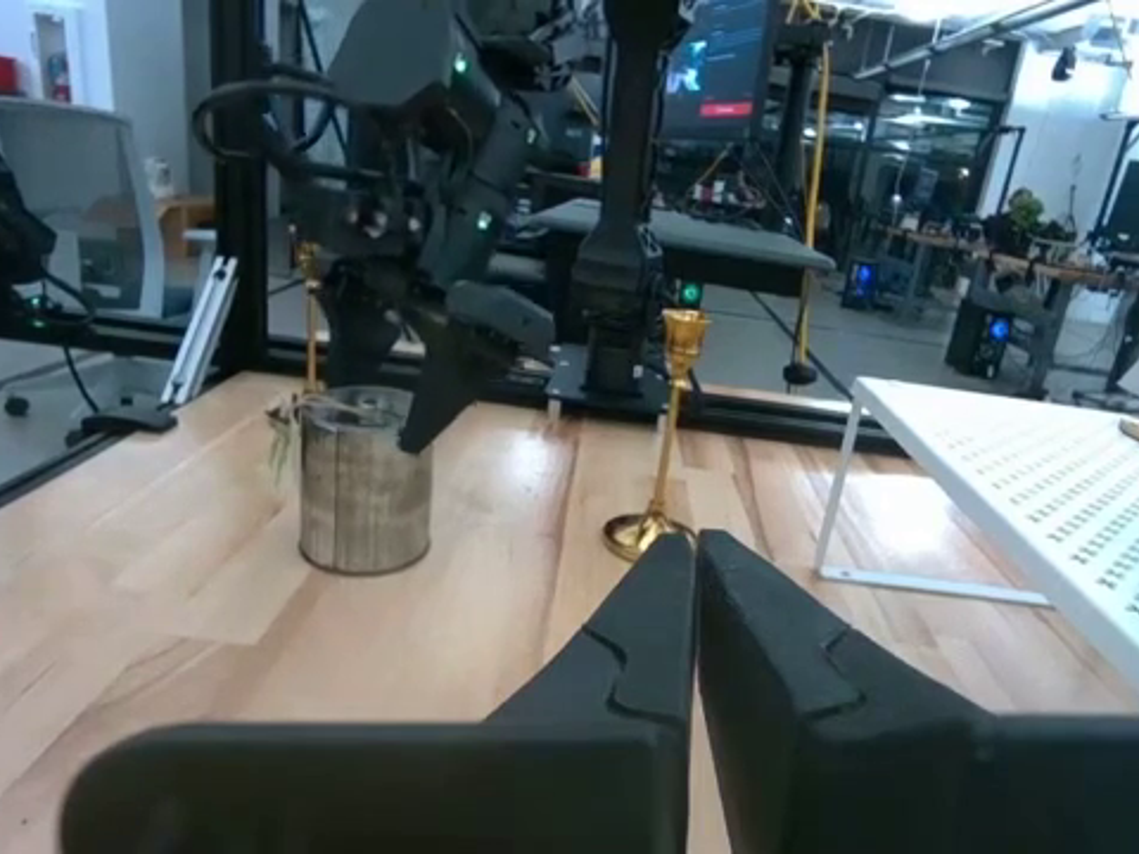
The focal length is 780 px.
| the can length estimate | 10.8 centimetres |
| the can aperture needed | 7.2 centimetres |
